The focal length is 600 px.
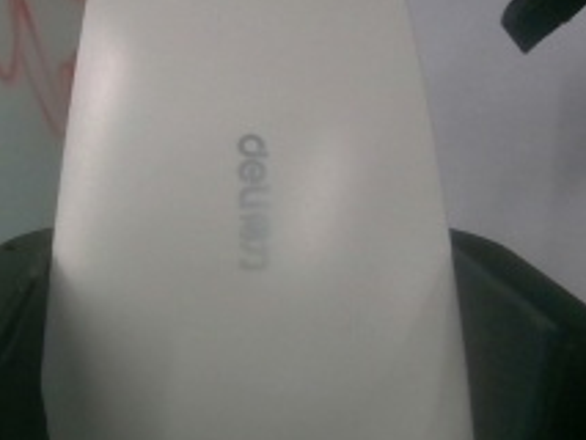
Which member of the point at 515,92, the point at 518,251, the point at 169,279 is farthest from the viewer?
the point at 515,92

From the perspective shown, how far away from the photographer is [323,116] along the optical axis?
0.306 feet

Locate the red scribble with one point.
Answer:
[26,26]

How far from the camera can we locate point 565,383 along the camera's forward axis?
74 millimetres

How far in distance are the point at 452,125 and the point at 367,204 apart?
0.297 metres

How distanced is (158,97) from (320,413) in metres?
0.052

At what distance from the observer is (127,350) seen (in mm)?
80

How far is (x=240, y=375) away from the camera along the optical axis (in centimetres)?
8.1

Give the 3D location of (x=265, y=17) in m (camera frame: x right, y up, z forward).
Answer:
(-0.005, 0.033, 0.098)

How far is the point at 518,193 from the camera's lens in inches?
12.63

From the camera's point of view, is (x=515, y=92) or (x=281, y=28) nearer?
(x=281, y=28)

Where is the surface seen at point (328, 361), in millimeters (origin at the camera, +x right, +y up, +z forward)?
(5, -19, 83)

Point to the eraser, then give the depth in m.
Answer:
(248, 259), 0.085 m

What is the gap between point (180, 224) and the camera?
85mm

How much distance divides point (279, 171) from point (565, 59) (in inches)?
13.57

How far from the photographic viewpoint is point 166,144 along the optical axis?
0.088m

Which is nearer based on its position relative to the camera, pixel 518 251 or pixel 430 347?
pixel 430 347

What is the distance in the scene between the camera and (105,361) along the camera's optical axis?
0.079 m

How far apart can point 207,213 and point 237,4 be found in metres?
0.037
